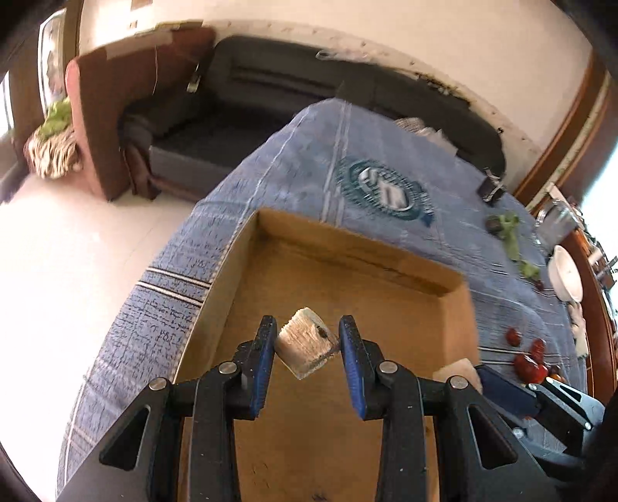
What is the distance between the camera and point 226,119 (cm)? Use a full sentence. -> The depth of point 226,119 is 103.1 cm.
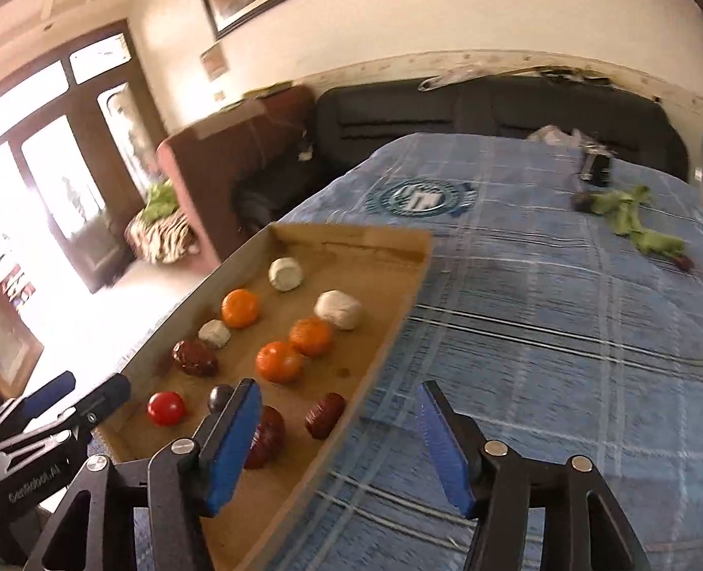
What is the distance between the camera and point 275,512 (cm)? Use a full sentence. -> The depth of point 275,512 is 14.7 cm.
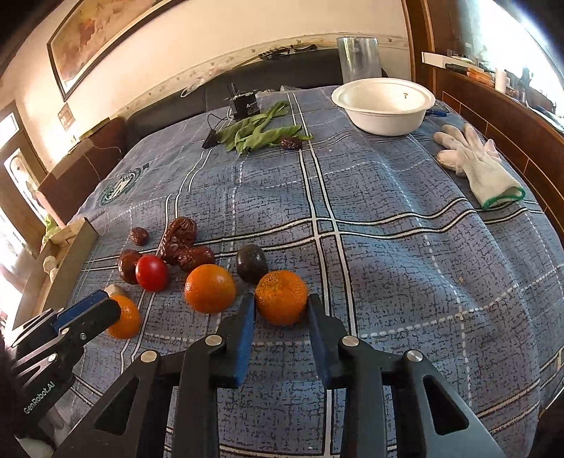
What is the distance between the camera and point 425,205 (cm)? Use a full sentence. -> The depth of point 425,205 is 14.9 cm.
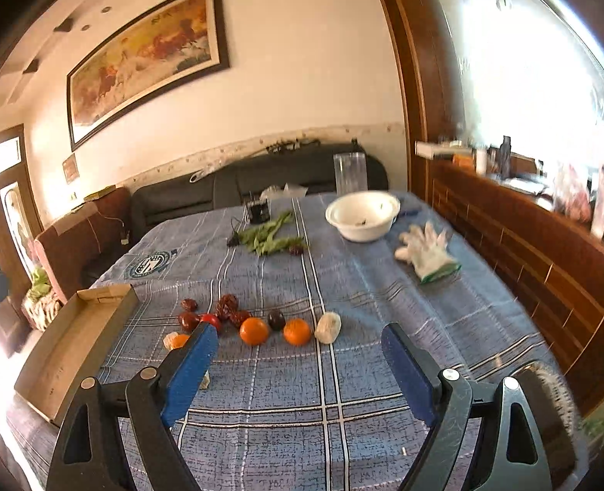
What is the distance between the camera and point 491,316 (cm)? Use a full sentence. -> The depth of point 491,316 is 21.6 cm.
